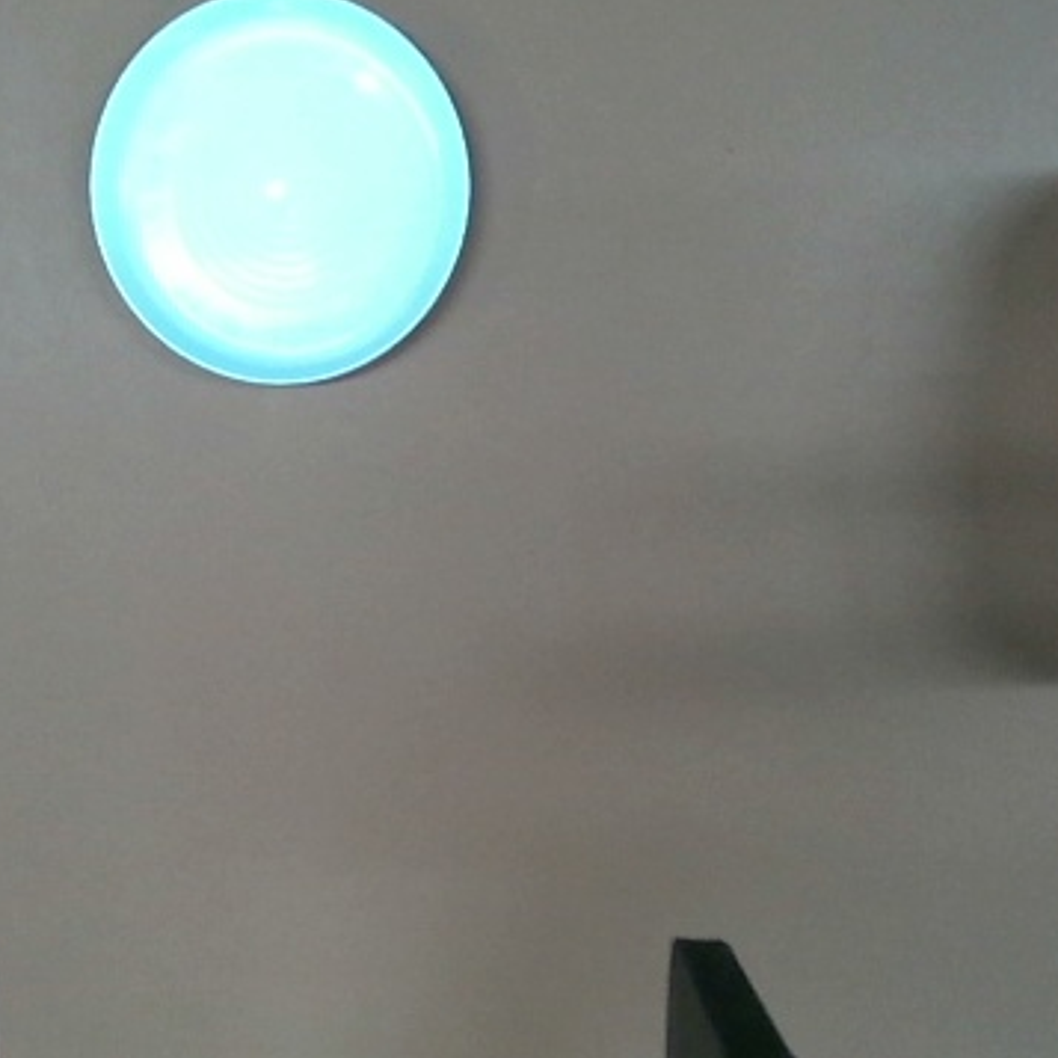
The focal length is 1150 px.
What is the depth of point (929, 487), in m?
0.582
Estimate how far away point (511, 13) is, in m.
0.553
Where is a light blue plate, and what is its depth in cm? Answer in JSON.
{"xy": [283, 158], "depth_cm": 56.5}
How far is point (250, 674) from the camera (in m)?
0.618
